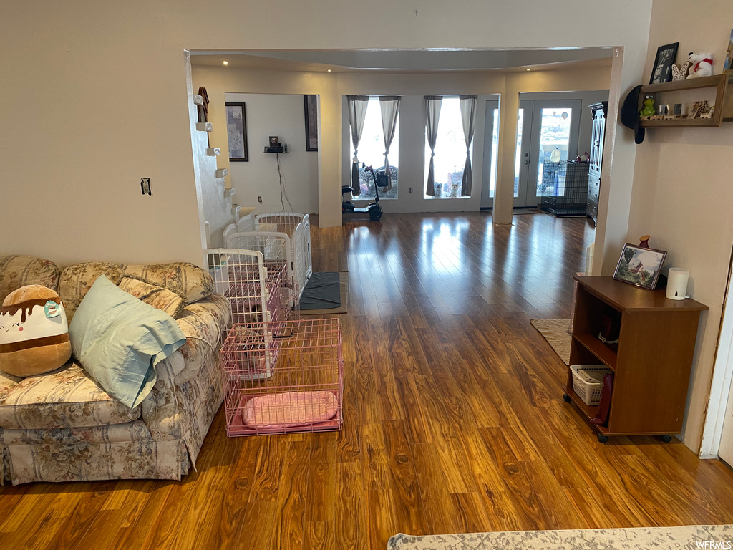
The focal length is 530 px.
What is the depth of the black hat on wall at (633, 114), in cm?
284.4
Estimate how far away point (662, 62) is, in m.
2.650
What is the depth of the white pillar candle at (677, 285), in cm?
252.3
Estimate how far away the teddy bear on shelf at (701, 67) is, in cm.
236.3
